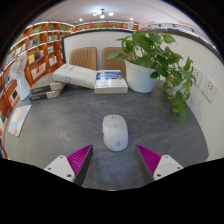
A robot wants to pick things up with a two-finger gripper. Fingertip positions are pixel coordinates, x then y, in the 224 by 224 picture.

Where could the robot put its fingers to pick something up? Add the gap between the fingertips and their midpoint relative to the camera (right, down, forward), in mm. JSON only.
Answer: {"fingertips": [[99, 133], [129, 131]], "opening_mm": 82, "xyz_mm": [7, 56, 229]}

